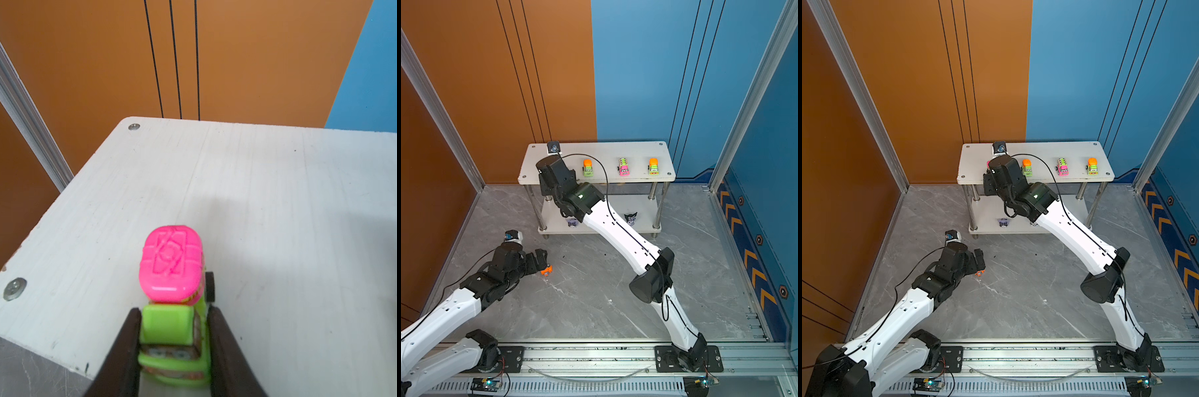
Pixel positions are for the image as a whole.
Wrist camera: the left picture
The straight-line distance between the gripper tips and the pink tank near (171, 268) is 0.03 metres.
